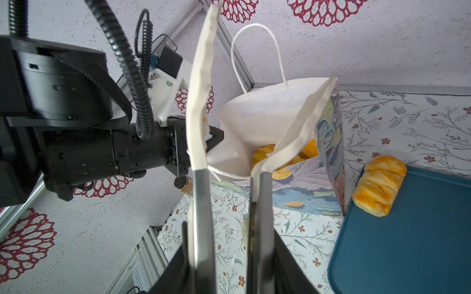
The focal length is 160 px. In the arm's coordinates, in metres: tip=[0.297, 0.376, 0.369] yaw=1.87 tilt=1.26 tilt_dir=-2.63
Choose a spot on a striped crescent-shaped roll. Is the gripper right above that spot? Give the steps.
Striped crescent-shaped roll: at (376, 189)
Spot straight below the gripper: (329, 279)
Gap right in the picture ≈ 0.130 m
Gap up in the picture ≈ 0.116 m
Picture right, in the arm's axes = (cos(yaw), sin(yaw)) = (cos(1.87), sin(1.87)) = (-0.295, 0.956)
Picture up, in the arm's axes = (-sin(yaw), cos(yaw)) = (-0.956, -0.295)
Move = gap right × picture right + gap up × picture up = 0.130 × (-0.295, 0.956) + 0.116 × (-0.956, -0.295) = (-0.149, 0.090) m
Target = tip + move = (0.297, 0.376) + (-0.149, 0.090) = (0.148, 0.466) m
Length of the move = √((-0.149)² + 0.090²) = 0.174 m
Lined up (within 0.02 m)? 0.174 ≥ 0.02, so no
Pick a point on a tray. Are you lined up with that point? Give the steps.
Tray: at (406, 251)
Spot straight below the gripper: (329, 279)
Gap right in the picture ≈ 0.129 m
Gap up in the picture ≈ 0.029 m
Picture right, in the arm's axes = (cos(yaw), sin(yaw)) = (cos(1.87), sin(1.87)) = (-0.295, 0.956)
Picture up, in the arm's axes = (-sin(yaw), cos(yaw)) = (-0.956, -0.295)
Move = gap right × picture right + gap up × picture up = 0.129 × (-0.295, 0.956) + 0.029 × (-0.956, -0.295) = (-0.066, 0.115) m
Target = tip + move = (0.297, 0.376) + (-0.066, 0.115) = (0.231, 0.491) m
Length of the move = √((-0.066)² + 0.115²) = 0.133 m
Lined up (within 0.02 m)? 0.133 ≥ 0.02, so no
